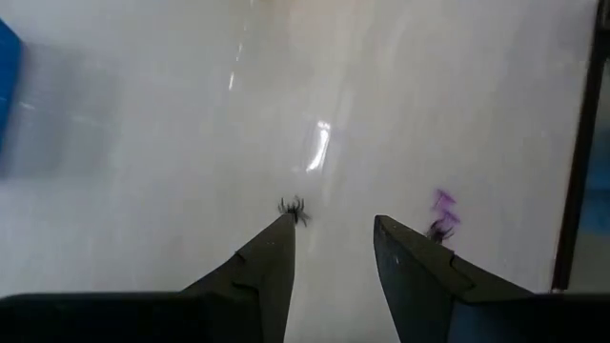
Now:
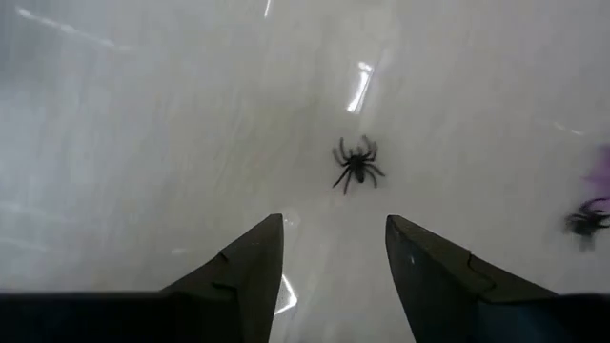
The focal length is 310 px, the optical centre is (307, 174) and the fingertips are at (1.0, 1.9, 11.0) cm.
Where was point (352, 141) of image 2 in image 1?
[288, 199]
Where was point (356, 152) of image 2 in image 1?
[291, 206]
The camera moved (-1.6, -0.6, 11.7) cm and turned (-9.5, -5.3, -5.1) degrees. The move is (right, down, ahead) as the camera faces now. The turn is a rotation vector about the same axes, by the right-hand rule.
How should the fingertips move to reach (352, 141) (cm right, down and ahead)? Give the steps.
Same point in image 1: (288, 199)
Lens distortion: small
With the camera's turn undone = (288, 199) rotated by (9.5, 5.3, 5.1) degrees = (317, 147)
Parallax in x = 317 − 352 = -35 px
Pixels from centre = 317 − 307 = 10 px
Depth = (focal length × move right − pixels from centre × move ahead) / parallax = (310 × (-1.6) − 10 × 11.7) / (-35) = (-496 − 117) / (-35) = -613 / (-35) = 17.5 cm
Right of the camera = (x − centre x) × depth / focal length = (352 − 307) × 17.5 / 310 = 2.5 cm
Down from the camera = (y − centre y) × depth / focal length = (141 − 174) × 17.5 / 310 = -1.9 cm
Offset = (right, down, depth) − fingertips = (2.5, -1.9, 17.5) − (1.0, 1.9, 11.0) = (1.5, -3.8, 6.5) cm
Would closing now pinch that exact spot? no
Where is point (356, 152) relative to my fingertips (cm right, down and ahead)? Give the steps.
Same point in image 1: (291, 206)
Lens distortion: small
With the camera's turn undone = (291, 206) rotated by (9.5, 5.3, 5.1) degrees = (319, 154)
Parallax in x = 319 − 356 = -37 px
Pixels from centre = 319 − 307 = 12 px
Depth = (focal length × move right − pixels from centre × move ahead) / parallax = (310 × (-1.6) − 12 × 11.7) / (-37) = (-496 − 140.4) / (-37) = -636.4 / (-37) = 17.2 cm
Right of the camera = (x − centre x) × depth / focal length = (356 − 307) × 17.2 / 310 = 2.7 cm
Down from the camera = (y − centre y) × depth / focal length = (152 − 174) × 17.2 / 310 = -1.2 cm
Offset = (right, down, depth) − fingertips = (2.7, -1.2, 17.2) − (1.0, 1.9, 11.0) = (1.7, -3.1, 6.2) cm
Would closing now pinch that exact spot? no
